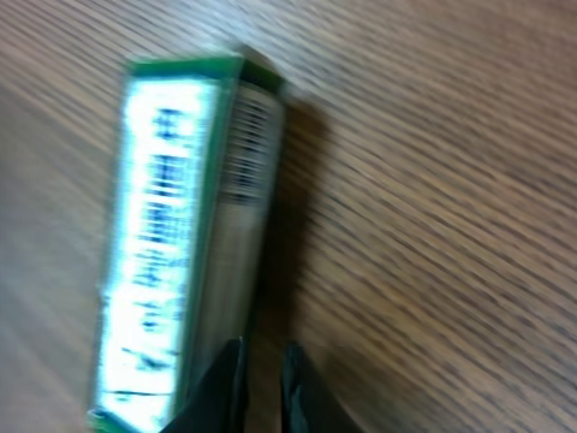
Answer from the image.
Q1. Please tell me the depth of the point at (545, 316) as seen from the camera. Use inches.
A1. 3.5

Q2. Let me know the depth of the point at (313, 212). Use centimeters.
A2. 10.6

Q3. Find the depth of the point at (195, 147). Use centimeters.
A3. 7.9

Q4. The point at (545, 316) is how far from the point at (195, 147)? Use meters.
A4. 0.085

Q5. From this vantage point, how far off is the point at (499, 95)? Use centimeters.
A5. 9.3

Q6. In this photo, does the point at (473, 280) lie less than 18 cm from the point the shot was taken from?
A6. yes

